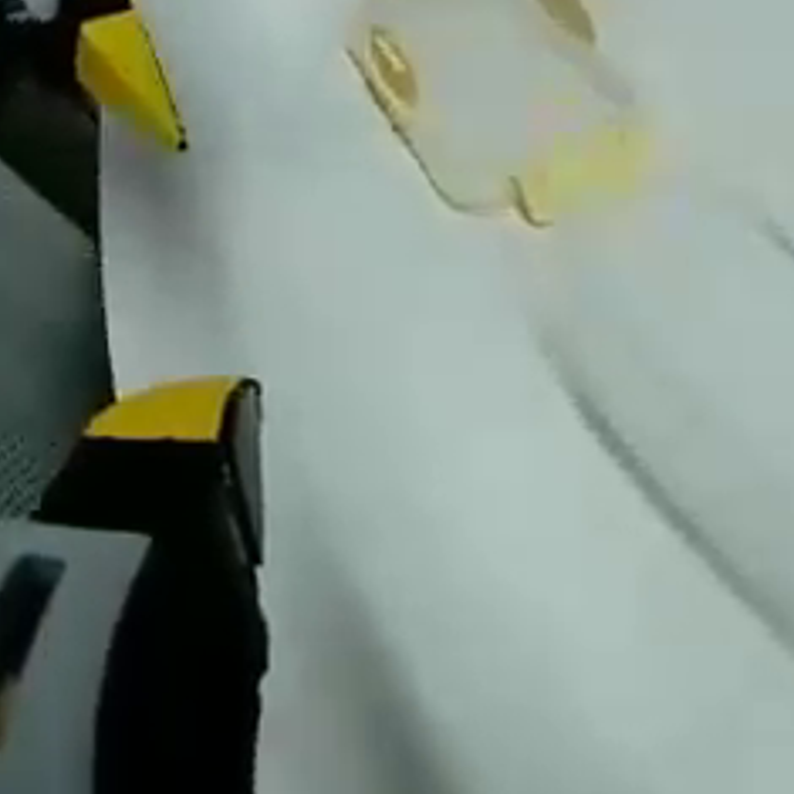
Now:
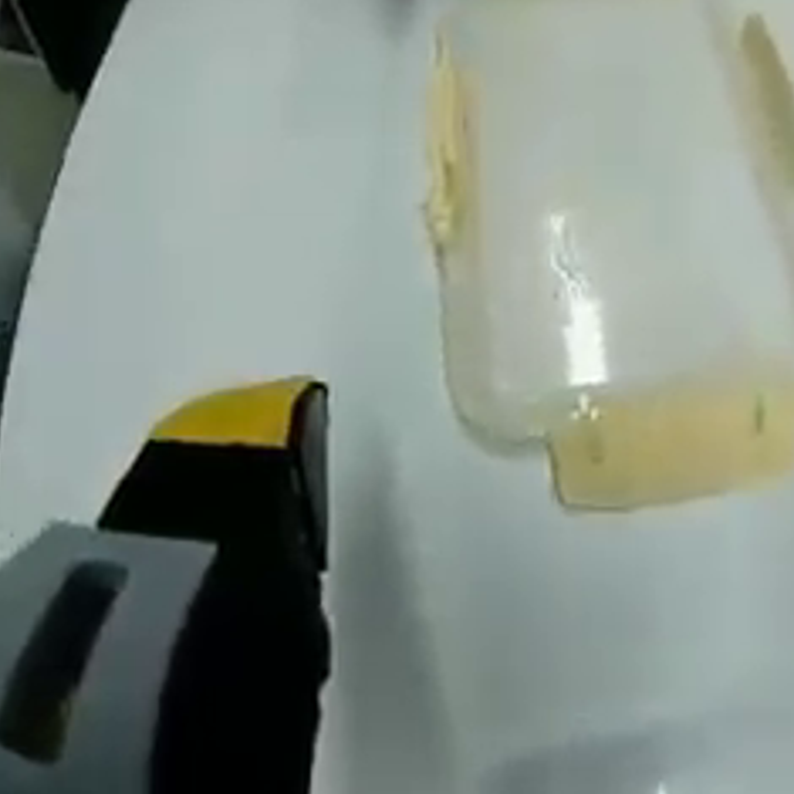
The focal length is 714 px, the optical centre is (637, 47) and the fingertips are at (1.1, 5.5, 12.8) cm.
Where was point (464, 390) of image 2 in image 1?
[446, 189]
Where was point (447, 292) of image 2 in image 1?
[413, 147]
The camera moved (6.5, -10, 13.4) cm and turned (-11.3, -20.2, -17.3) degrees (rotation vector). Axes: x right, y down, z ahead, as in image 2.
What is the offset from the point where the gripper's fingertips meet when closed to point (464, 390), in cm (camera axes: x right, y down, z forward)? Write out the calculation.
Same point in image 1: (446, 189)
Lens distortion: too large to triangulate
Depth ≈ 17.1 cm
Right of the camera ≈ -4.6 cm
Down from the camera ≈ 9.2 cm
Offset = (right, down, depth) - fingertips = (-4.6, 9.2, 17.1) - (1.1, 5.5, 12.8) = (-5.7, 3.7, 4.3) cm
Between the fingers? no
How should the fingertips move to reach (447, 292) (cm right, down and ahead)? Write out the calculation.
Same point in image 1: (413, 147)
Lens distortion: noticeable, but triangulation still works here
Corrected for the turn = (413, 147) rotated by (11.3, 20.2, 17.3) degrees = (671, -26)
Disparity in y = -26 - 292 = -318 px
Pixels from centre = -26 - 47 = -73 px
Depth = (focal length × move down - pixels from centre × move ahead) / disparity = (714 × (-10) - (-73) × 13.4) / (-318) = (-7140 - (-978.2)) / (-318) = -6161.8 / (-318) = 19.4 cm
Right of the camera ≈ -5.5 cm
Down from the camera ≈ 7.1 cm
Offset = (right, down, depth) - fingertips = (-5.5, 7.1, 19.4) - (1.1, 5.5, 12.8) = (-6.6, 1.6, 6.6) cm
Between the fingers? no
